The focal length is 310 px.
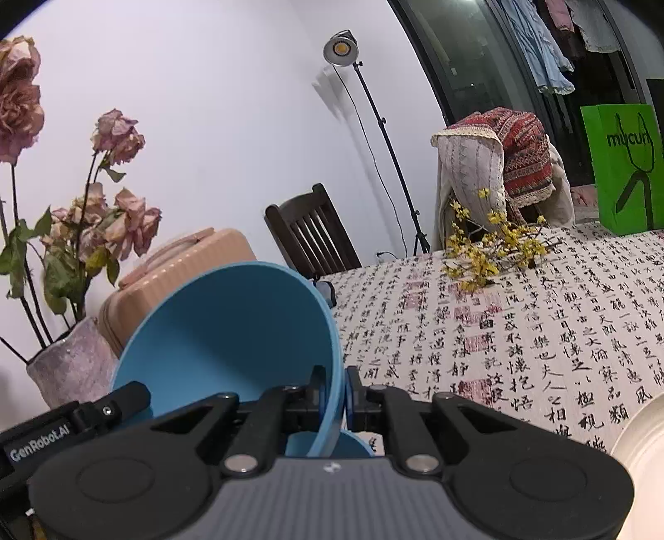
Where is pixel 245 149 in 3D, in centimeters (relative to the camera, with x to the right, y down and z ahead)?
(-29.3, -49.6, 91.0)

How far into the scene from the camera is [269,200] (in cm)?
99.2

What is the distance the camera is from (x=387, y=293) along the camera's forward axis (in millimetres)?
630

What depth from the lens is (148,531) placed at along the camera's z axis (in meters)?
0.03

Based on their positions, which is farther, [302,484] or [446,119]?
[446,119]

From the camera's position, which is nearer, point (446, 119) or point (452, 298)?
point (452, 298)

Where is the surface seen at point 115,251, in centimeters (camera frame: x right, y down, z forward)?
(-25.4, -5.5, 29.3)

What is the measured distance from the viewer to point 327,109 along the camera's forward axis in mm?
1590

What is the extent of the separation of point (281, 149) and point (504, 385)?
112.7 cm

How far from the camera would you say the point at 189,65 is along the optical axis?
0.70 meters

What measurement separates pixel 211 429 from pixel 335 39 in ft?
6.10

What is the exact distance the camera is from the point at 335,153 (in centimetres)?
155.0

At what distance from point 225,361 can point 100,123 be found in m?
0.36

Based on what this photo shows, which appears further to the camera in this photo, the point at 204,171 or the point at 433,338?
the point at 204,171

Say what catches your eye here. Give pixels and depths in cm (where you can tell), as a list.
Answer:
- green bag (627, 170)
- white plate (643, 449)
- draped chair (498, 166): 86.3 cm
- bowl (233, 332): 18.1 cm
- calligraphy tablecloth (540, 332): 34.4 cm
- wooden chair (311, 233): 113.9 cm

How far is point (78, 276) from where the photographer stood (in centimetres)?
26.9

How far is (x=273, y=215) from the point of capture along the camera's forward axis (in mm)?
934

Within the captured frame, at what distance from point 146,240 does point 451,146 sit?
1.12 m
